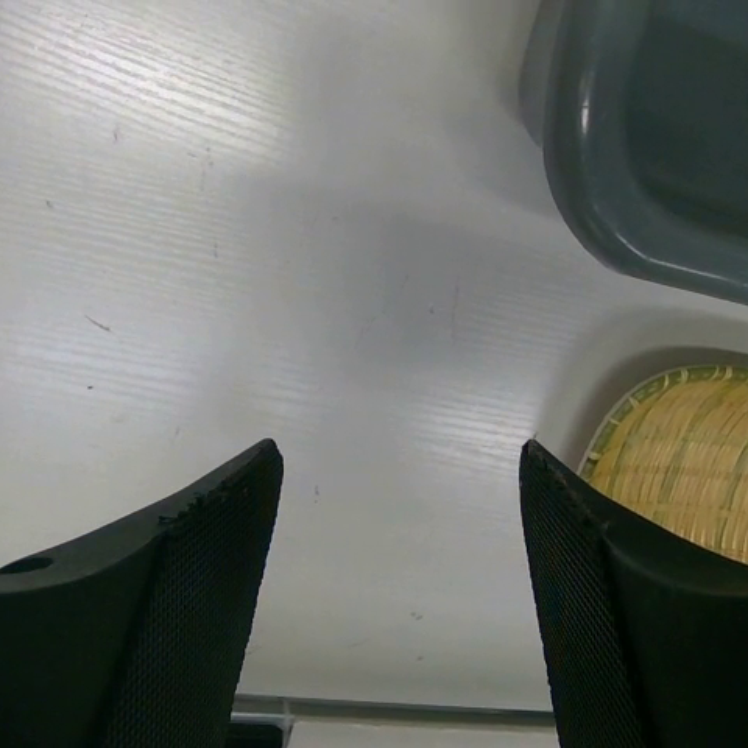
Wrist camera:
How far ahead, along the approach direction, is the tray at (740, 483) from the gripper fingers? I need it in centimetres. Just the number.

11.8

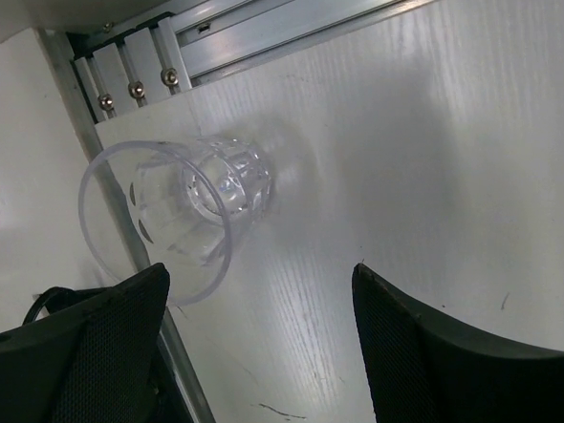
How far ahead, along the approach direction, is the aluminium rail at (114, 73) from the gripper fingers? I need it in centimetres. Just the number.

17.4

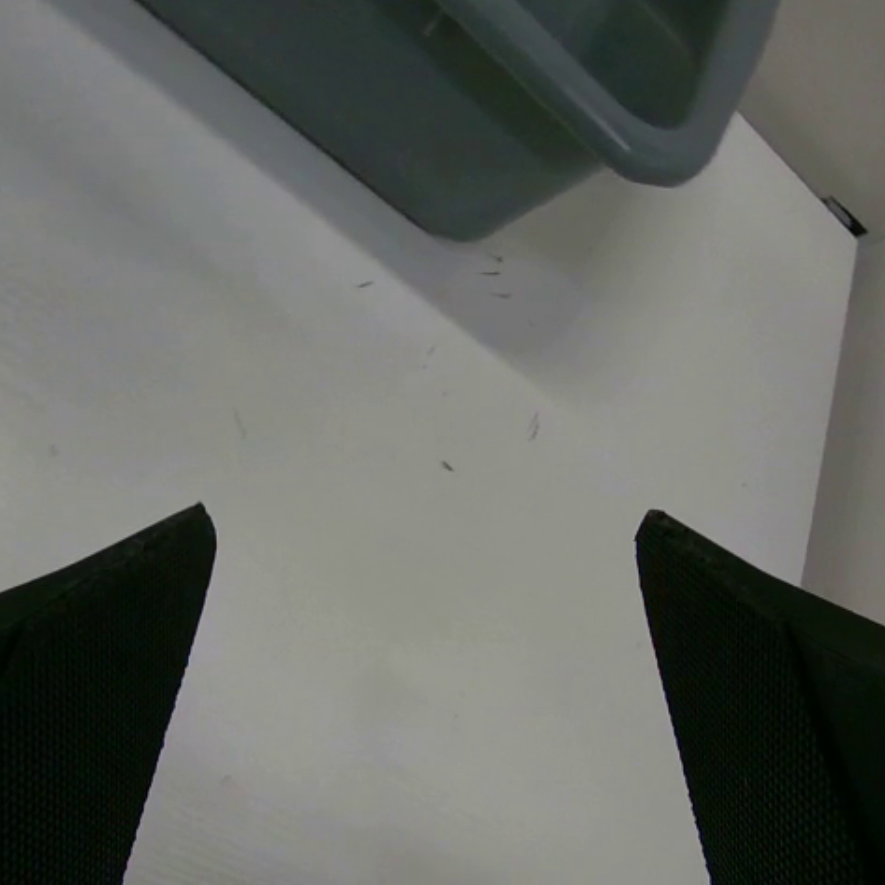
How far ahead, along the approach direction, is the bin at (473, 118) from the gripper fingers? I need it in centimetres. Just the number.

20.9

